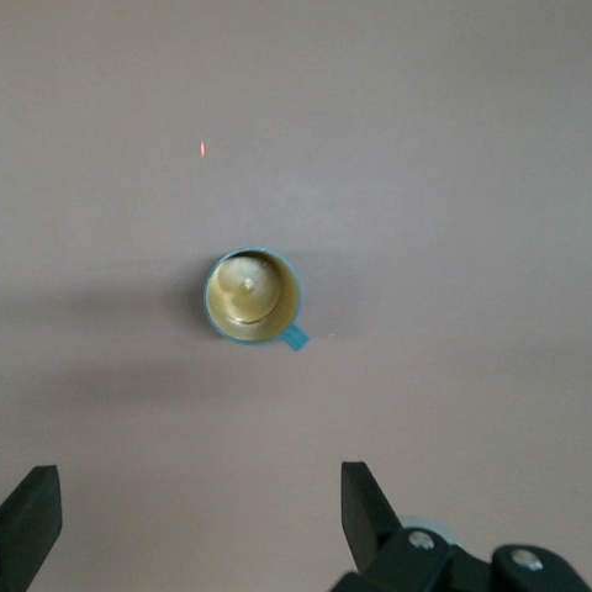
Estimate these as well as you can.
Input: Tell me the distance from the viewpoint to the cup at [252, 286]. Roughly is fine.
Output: 49 centimetres
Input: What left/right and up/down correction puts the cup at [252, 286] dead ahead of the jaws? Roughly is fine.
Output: right 3 centimetres and up 3 centimetres
